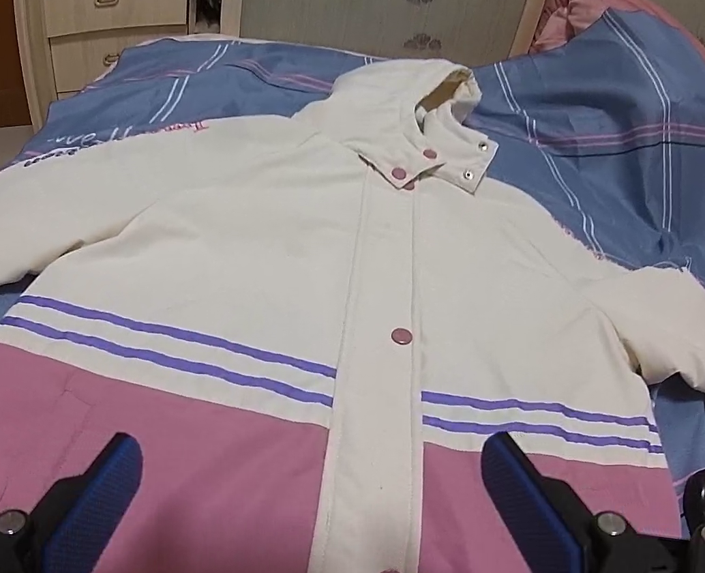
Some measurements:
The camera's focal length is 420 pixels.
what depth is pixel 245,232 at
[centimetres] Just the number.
32

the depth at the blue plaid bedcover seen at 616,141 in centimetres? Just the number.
63

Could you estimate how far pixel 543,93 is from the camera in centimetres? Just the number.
73

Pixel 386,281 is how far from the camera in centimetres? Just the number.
32

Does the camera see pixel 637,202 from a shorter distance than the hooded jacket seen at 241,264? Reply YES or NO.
NO

